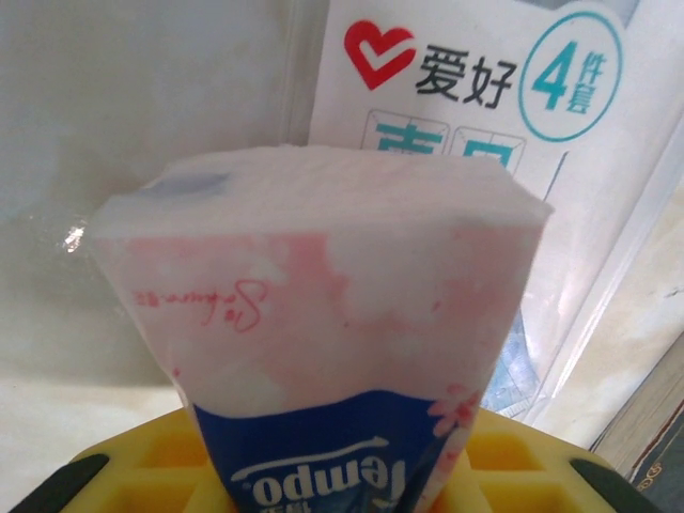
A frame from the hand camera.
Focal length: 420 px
3D distance between the point at (681, 195) and the point at (554, 311)	4.1 cm
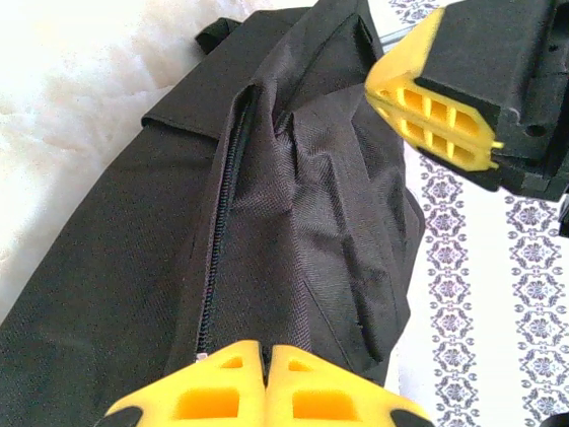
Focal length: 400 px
3D distance between the zipper at (220, 226) and the point at (218, 74)	13.0 cm
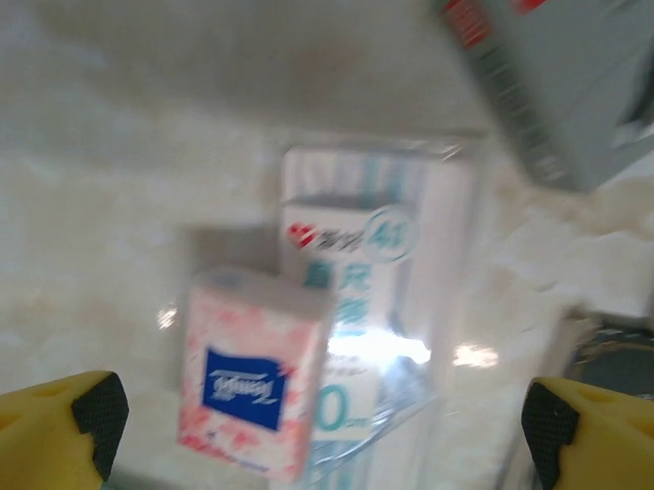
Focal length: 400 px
3D distance between the tissue pack at (255, 373) and the point at (231, 34)	12.3 cm
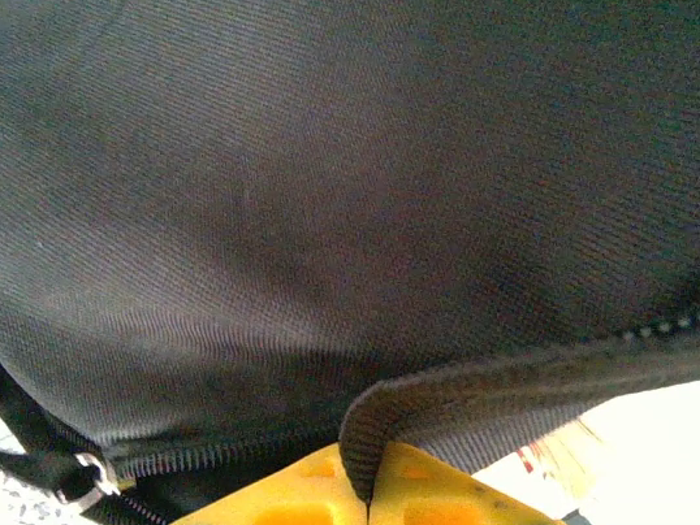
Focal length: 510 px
3D distance between the point at (597, 511) and the point at (456, 508)	15.4 cm
